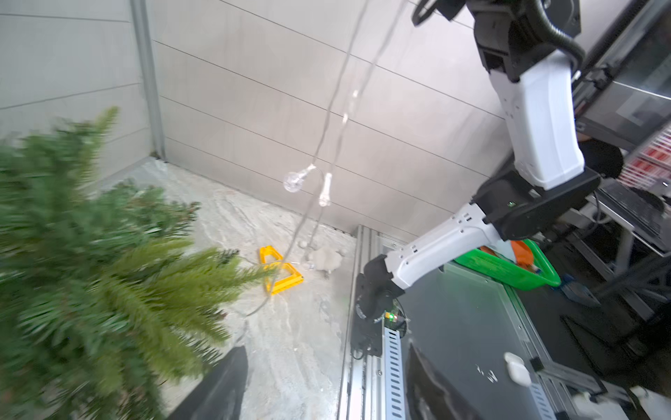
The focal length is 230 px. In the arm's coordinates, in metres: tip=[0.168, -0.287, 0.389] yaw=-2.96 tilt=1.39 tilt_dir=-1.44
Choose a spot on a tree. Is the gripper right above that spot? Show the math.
Tree: pixel (91, 254)
Where the gripper would land: below the image
Error right in the image: about -0.164 m
Error up in the image: about 0.081 m
Image right, in the arm's axes = (cos(yaw), sin(yaw)) = (cos(-2.96), sin(-2.96)) = (-0.984, -0.181)
Image up, in the arm's axes = (-sin(yaw), cos(yaw)) = (0.181, -0.984)
Move = error right * image right + error up * image up = -0.164 * (-0.984, -0.181) + 0.081 * (0.181, -0.984) = (0.176, -0.050) m
New position = tip + move = (0.168, -0.287) + (0.176, -0.050) = (0.344, -0.337) m
Distance to move = sqrt(0.176^2 + (-0.050)^2) = 0.183 m
Lined up (within 0.02 m)? 0.183 >= 0.02, so no
